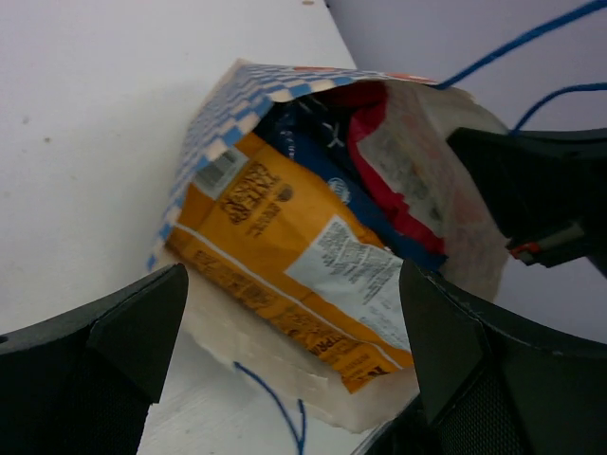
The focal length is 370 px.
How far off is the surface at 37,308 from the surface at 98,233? ~3.5 inches
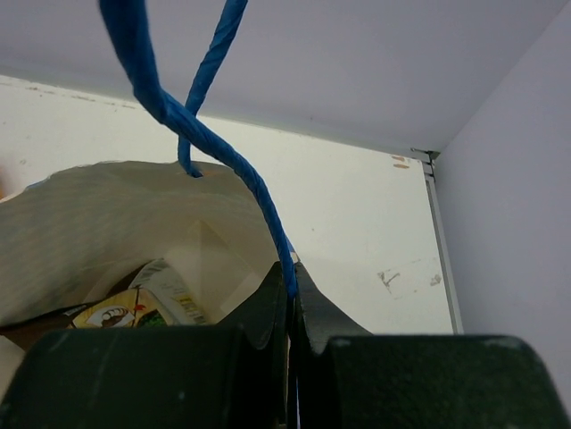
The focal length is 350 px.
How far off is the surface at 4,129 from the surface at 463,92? ~28.2 inches
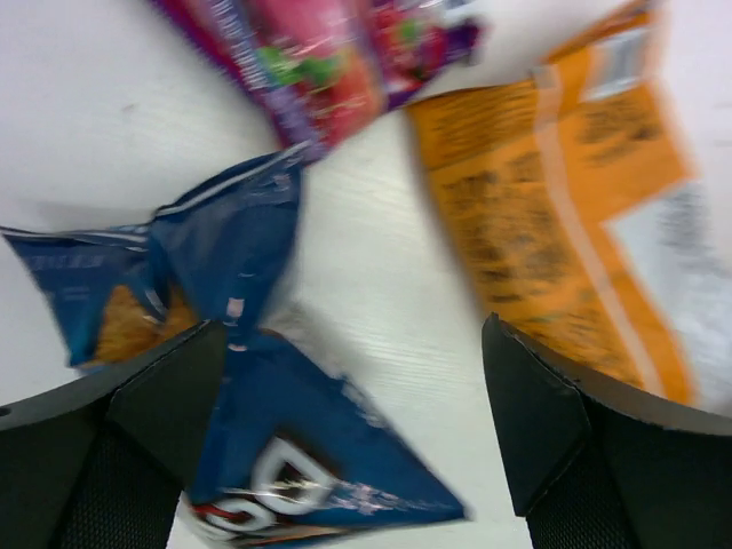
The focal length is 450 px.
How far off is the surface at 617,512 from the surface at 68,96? ~11.1 inches
